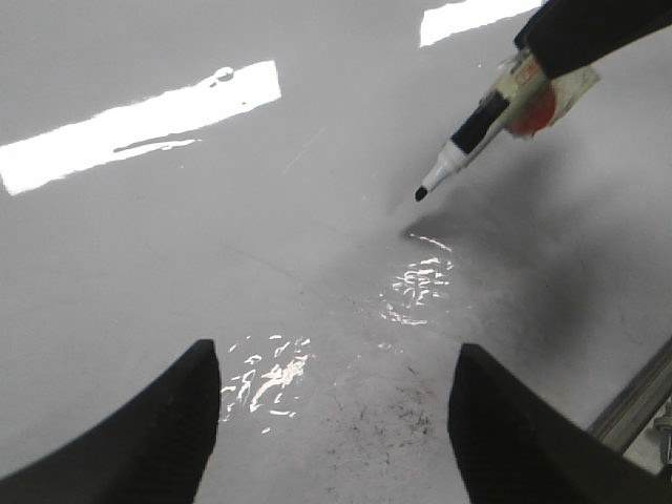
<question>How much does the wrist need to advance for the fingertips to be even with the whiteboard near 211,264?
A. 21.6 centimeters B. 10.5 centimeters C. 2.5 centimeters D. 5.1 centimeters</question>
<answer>B. 10.5 centimeters</answer>
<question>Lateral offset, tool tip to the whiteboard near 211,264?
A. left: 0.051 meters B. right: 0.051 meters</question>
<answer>A. left: 0.051 meters</answer>
